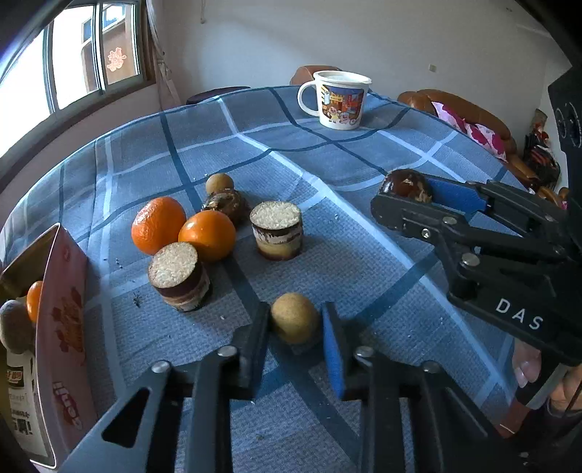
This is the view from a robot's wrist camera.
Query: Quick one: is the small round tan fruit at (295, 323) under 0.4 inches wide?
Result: no
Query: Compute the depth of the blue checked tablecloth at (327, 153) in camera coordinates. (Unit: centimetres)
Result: 26.4
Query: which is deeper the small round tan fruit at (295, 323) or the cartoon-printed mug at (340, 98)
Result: cartoon-printed mug
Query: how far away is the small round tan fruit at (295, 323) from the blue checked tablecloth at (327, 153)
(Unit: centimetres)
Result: 23.0
